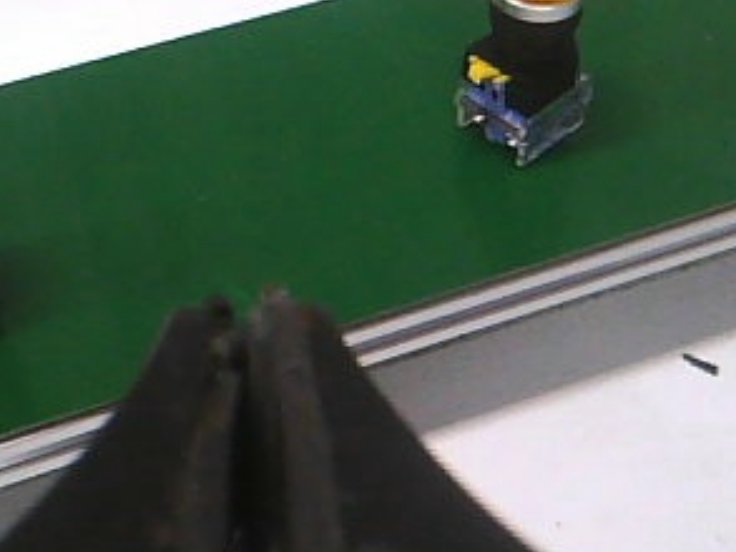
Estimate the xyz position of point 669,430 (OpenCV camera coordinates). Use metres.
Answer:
(0.098, 0.049, 0.431)

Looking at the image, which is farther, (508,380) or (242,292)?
(508,380)

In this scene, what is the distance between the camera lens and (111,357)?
362 millimetres

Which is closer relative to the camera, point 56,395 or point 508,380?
point 56,395

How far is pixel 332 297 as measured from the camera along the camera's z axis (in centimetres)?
37.6

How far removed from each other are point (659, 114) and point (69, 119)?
0.667 ft

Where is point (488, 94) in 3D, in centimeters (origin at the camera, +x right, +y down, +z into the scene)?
(3.9, -5.8, 39.5)

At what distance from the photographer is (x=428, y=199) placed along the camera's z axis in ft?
1.314

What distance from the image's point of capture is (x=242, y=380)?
0.111m

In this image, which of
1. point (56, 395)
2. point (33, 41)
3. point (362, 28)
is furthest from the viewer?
point (33, 41)

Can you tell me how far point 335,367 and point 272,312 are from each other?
14 mm

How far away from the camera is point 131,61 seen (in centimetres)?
44.5

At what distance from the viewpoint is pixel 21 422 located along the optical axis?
1.138 ft

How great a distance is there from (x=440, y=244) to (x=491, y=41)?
0.066 m

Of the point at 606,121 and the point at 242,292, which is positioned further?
the point at 606,121

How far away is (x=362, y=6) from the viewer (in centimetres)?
46.5

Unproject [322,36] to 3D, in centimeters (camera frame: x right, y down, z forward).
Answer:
(-1.6, -8.9, 45.4)

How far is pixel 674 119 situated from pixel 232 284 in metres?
0.160

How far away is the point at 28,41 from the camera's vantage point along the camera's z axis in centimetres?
55.5

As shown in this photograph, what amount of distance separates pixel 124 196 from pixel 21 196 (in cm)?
3.5

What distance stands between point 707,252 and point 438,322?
93 millimetres

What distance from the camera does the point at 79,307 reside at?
1.223 ft

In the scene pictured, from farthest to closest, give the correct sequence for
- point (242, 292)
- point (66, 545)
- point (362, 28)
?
point (362, 28) → point (242, 292) → point (66, 545)
